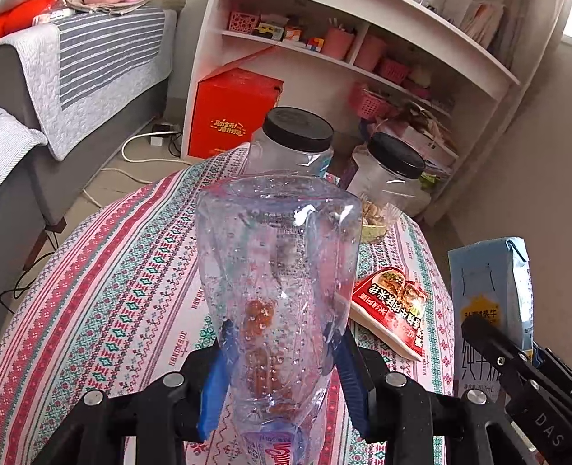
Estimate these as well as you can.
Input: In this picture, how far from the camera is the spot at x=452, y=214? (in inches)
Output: 41.3in
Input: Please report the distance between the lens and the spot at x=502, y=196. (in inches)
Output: 31.1in
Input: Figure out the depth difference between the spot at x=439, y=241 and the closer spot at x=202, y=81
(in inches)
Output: 9.9in
